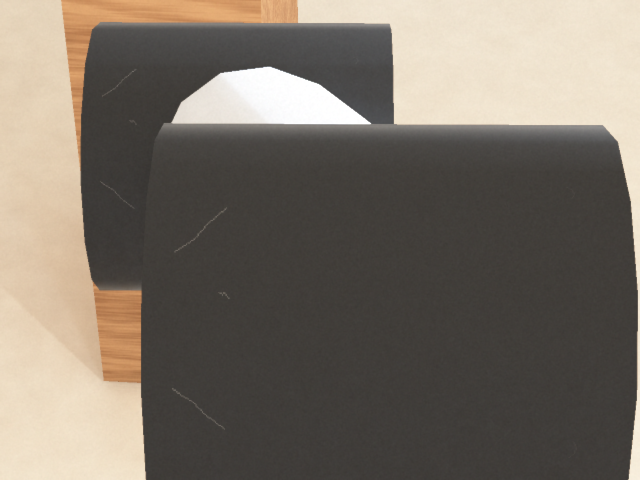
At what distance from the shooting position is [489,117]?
9.333ft

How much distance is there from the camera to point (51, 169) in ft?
8.959

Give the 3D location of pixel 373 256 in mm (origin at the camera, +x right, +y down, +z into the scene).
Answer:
(9, 3, 281)

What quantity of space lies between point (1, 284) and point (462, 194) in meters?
2.279

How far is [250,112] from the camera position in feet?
1.281

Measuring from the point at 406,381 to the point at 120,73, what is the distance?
7.63 inches

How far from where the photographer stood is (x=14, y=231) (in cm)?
260.6

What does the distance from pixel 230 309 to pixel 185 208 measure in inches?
0.77

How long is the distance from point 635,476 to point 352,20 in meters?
1.182

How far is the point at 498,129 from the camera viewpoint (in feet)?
1.017

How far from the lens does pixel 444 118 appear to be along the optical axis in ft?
9.325

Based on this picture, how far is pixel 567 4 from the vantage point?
3.128 metres

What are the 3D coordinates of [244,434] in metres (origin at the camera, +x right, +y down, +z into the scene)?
(-0.013, 0.033, 0.282)

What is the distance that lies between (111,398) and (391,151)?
6.763ft

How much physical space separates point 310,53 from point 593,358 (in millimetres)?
193

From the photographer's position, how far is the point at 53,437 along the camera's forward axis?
2.264 m

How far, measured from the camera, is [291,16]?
7.808 ft

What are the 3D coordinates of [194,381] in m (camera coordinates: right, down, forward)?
(-0.021, 0.023, 0.279)
